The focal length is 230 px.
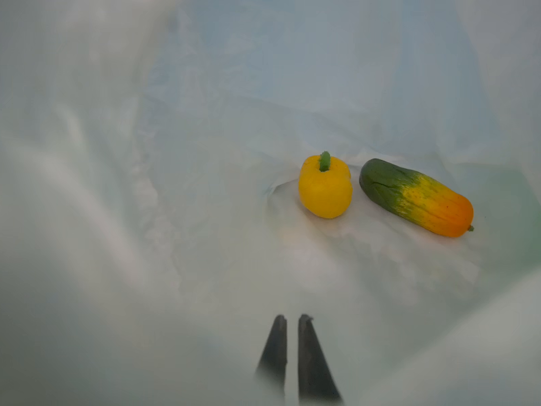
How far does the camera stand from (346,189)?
0.257m

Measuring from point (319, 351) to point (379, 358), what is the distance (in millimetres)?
148

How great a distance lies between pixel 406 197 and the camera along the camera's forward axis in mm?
240

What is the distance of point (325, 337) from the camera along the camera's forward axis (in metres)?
0.196

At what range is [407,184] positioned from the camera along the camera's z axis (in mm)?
243

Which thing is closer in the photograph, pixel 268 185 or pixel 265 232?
pixel 265 232

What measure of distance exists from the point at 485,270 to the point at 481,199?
0.095 meters

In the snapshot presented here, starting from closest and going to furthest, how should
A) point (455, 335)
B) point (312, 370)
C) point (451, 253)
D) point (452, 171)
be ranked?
point (312, 370) → point (455, 335) → point (451, 253) → point (452, 171)

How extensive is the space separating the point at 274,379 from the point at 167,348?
0.194 m

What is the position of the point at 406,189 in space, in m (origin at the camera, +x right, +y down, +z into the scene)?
(0.154, -0.014, 0.242)

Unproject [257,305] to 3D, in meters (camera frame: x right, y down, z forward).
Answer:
(-0.011, 0.094, 0.226)

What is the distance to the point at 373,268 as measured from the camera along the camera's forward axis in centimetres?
22.6

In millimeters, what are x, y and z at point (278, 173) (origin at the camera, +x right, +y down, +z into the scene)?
(15, -44, 349)

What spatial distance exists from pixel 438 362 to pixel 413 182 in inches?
6.31

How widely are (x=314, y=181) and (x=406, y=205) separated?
105 mm

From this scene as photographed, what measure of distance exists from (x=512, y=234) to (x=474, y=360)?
0.464ft

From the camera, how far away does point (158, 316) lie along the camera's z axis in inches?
9.40

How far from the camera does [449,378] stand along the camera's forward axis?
0.160 metres

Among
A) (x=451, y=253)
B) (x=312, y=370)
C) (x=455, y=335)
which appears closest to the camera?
(x=312, y=370)

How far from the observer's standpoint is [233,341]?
209mm

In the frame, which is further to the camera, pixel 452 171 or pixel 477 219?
pixel 452 171

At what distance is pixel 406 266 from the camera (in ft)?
0.724

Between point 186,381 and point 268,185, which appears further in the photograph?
point 268,185
